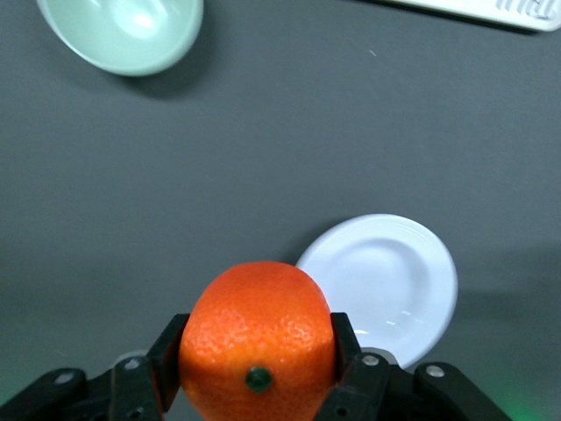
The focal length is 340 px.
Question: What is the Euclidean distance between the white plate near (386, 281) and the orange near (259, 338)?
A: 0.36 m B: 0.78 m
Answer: A

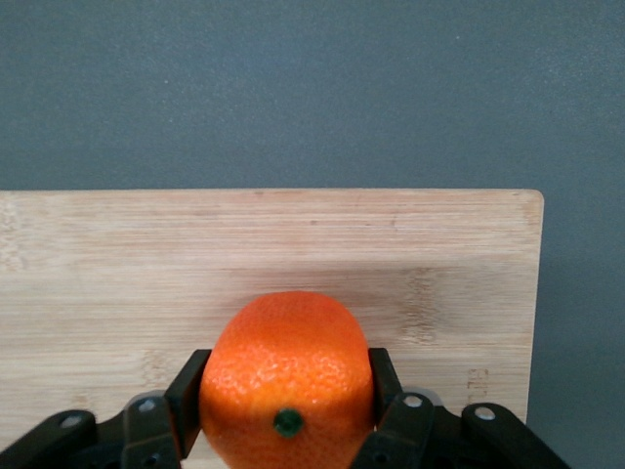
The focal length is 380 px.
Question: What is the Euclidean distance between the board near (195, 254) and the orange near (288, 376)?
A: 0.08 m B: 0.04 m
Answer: A

